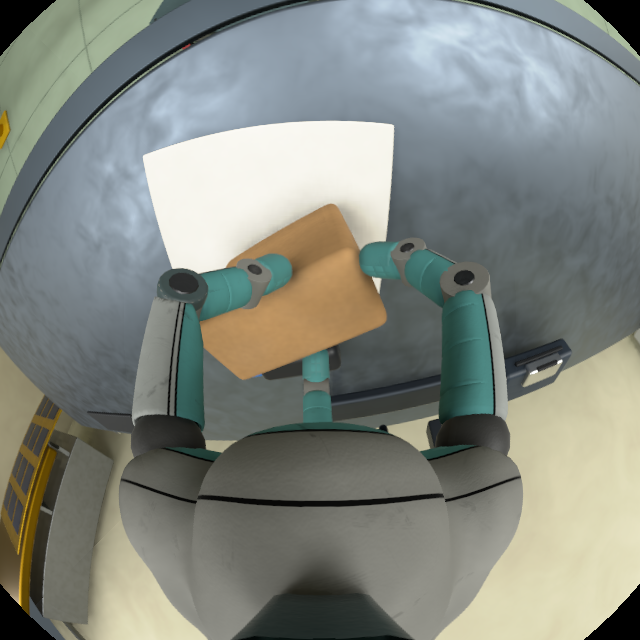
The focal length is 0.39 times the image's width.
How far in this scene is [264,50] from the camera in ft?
0.45

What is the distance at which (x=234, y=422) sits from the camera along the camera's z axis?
1.954 ft

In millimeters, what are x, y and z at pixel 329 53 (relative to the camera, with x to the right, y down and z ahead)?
(9, -257, 142)

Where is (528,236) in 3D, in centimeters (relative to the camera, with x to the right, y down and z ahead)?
(30.4, -12.2, 26.1)

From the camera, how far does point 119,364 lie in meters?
0.45

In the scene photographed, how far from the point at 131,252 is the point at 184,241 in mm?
101

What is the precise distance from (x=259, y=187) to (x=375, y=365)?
1.118 feet

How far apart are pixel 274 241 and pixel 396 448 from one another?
0.725 ft

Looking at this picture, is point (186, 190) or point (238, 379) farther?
point (238, 379)

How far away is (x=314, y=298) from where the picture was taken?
0.516ft

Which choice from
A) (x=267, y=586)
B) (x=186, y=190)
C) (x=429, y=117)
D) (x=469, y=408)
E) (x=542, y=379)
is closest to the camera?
(x=267, y=586)

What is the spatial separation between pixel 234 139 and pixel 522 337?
58.7 centimetres

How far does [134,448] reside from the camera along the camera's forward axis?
47mm

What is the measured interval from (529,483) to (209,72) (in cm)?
161.7

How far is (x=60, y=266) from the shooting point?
0.27 metres

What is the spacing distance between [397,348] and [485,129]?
13.86 inches

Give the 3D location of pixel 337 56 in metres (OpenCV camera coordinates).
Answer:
(0.017, -0.254, 0.144)

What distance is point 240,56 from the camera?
5.43 inches

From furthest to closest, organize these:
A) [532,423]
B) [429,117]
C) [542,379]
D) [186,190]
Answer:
[532,423], [542,379], [186,190], [429,117]

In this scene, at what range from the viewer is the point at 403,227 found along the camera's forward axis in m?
0.27

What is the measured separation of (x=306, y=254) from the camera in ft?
0.54

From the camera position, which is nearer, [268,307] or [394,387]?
[268,307]

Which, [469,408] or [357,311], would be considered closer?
[469,408]
